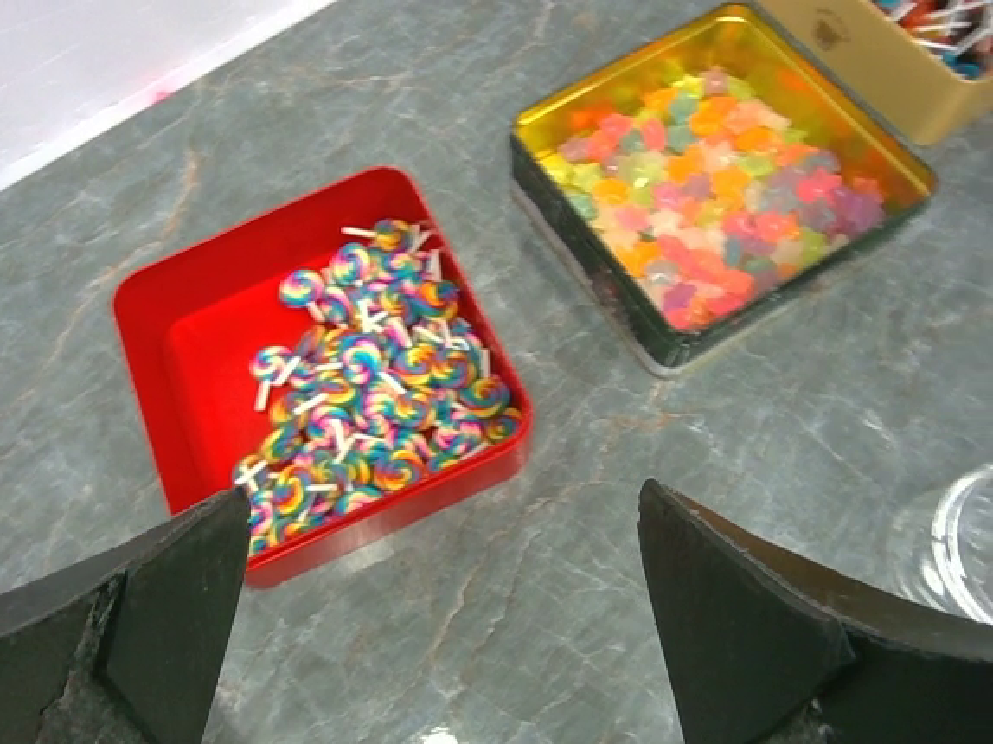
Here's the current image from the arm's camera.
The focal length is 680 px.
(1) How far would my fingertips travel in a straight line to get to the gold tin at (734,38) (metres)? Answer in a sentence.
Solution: Right now, the gold tin at (734,38) is 0.414 m from the gripper tips.
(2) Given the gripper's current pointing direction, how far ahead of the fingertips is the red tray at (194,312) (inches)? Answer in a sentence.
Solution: Along where the gripper points, the separation between its tips and the red tray at (194,312) is 9.7 in.
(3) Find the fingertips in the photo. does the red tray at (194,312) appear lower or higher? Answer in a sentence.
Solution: The red tray at (194,312) is higher in the photo.
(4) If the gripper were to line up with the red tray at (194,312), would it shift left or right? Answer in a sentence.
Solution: To bring the tool in line with the red tray at (194,312), nudge it left.
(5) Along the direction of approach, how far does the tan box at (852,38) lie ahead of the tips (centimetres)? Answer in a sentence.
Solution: The approach-axis offset between the TCP and the tan box at (852,38) is 36.6 cm.
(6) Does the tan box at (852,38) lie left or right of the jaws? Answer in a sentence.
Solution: To grasp the tan box at (852,38), the jaws have to slide right.
